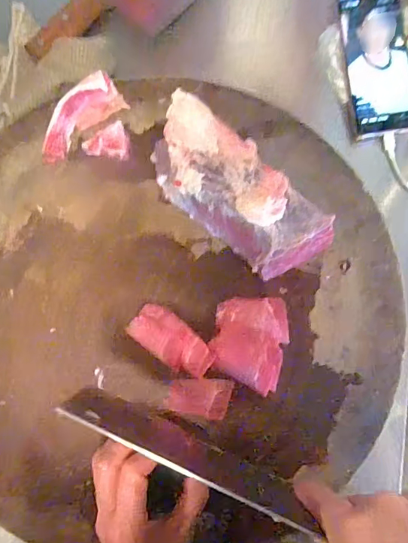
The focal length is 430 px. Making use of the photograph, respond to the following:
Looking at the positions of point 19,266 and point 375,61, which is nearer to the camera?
point 19,266

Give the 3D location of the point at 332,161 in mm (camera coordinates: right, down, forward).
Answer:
(124, -105, 422)

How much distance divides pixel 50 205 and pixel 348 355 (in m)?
0.31

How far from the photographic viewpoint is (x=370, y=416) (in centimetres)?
37.3

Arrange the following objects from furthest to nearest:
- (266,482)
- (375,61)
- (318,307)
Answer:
(375,61) → (318,307) → (266,482)

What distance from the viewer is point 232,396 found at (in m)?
0.37

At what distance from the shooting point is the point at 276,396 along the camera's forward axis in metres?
0.38

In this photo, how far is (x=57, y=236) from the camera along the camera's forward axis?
0.41 m

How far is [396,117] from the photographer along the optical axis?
0.50 meters

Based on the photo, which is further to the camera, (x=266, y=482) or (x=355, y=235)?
(x=355, y=235)

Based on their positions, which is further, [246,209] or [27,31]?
[27,31]

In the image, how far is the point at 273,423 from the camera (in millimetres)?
374

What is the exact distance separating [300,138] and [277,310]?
0.563 ft

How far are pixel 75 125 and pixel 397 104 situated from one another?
0.35 meters

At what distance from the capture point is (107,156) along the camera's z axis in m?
0.42

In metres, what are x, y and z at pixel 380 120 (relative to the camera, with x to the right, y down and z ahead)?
(0.200, -0.171, 0.499)

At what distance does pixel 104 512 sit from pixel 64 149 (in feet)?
1.03

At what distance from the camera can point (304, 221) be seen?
0.36 metres

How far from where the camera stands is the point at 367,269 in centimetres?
39.8

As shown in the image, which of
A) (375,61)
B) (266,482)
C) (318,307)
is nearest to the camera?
(266,482)

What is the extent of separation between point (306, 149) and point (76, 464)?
1.174ft

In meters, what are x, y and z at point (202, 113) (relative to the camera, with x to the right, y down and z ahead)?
(-0.001, -0.140, 0.395)

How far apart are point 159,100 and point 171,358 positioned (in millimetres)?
249
